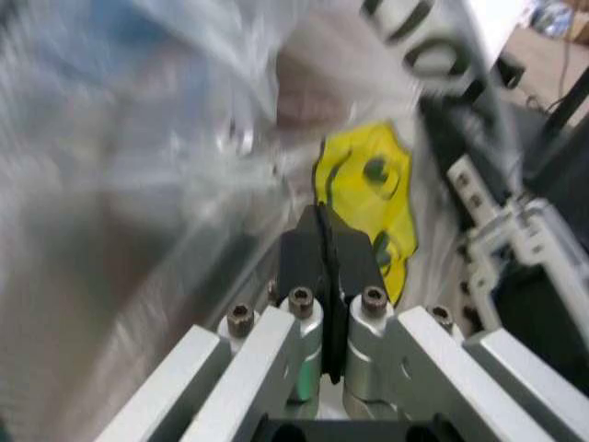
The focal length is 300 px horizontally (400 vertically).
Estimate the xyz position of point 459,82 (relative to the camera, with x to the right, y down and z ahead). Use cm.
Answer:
(8.5, -5.5, 15.2)

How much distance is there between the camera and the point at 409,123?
169 millimetres

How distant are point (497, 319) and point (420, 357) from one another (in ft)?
0.342

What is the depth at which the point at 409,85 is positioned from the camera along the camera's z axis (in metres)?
0.164

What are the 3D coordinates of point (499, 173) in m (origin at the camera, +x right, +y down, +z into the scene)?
(0.106, -0.020, 0.153)

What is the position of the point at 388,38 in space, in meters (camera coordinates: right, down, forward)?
(0.048, -0.070, 0.149)

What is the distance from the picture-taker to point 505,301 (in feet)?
0.462

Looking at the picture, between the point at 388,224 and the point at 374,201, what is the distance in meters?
0.013

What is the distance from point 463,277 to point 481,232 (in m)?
0.022

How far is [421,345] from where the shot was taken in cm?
6.7

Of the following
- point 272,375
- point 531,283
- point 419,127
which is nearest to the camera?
point 272,375

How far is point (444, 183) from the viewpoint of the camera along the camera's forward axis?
0.556ft

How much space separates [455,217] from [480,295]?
1.37 inches

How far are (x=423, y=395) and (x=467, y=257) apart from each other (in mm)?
112

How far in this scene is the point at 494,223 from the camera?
14.7 centimetres

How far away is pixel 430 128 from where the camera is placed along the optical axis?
0.556 ft

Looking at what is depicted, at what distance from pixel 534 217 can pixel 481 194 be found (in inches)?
0.96

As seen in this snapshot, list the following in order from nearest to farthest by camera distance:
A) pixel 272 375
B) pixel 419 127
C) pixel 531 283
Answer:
pixel 272 375
pixel 531 283
pixel 419 127

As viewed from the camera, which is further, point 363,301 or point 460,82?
point 460,82

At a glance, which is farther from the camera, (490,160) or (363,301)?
(490,160)

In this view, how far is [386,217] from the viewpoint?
16.6cm

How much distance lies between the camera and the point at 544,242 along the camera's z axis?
0.426ft

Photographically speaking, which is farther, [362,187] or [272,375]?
[362,187]
